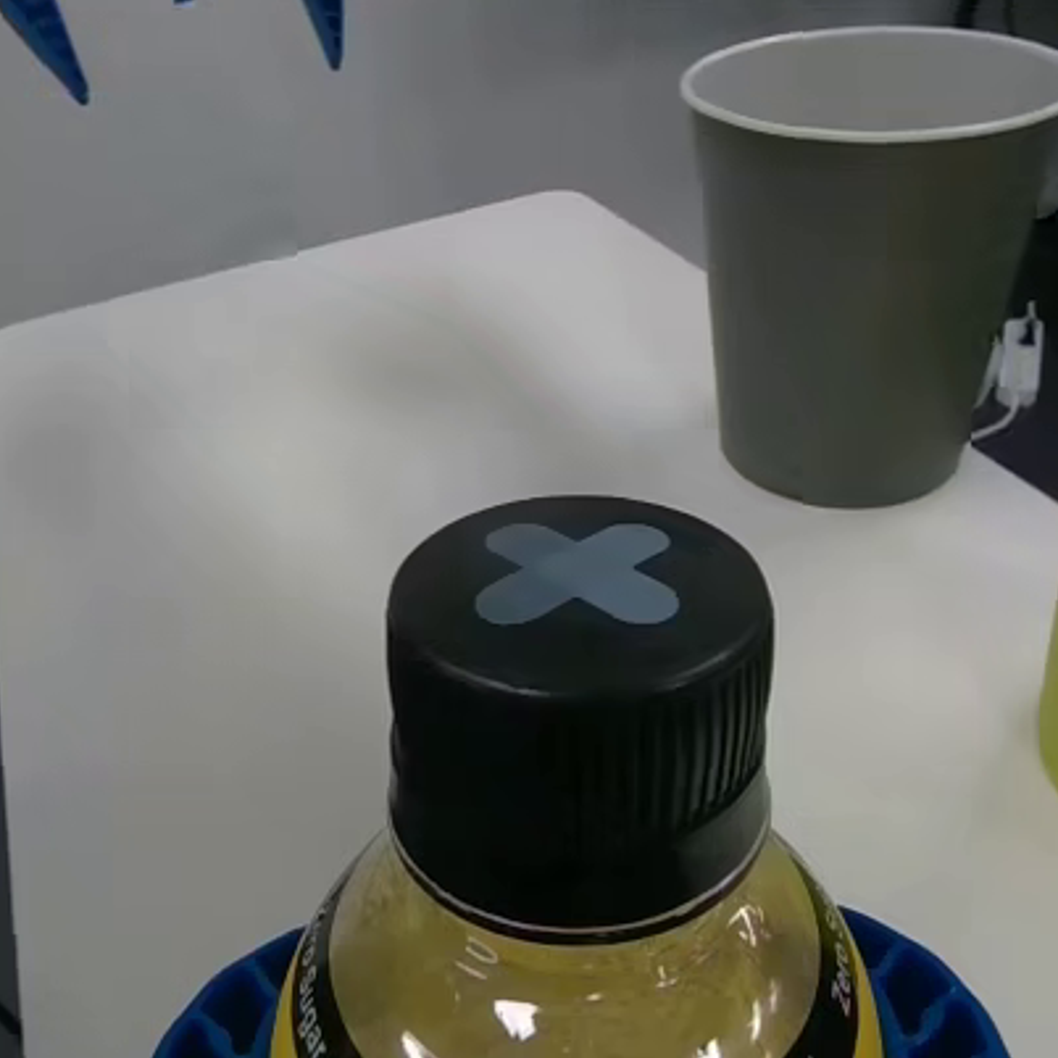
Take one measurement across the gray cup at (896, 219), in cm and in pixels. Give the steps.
Actual span ≈ 28.3 cm
Opposite edges: (879, 26), (921, 495)
Span in the image = √((921 − 879)² + (495 − 26)²) = 471 px
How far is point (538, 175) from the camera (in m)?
1.996
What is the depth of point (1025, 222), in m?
0.529
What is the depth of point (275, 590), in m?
0.615
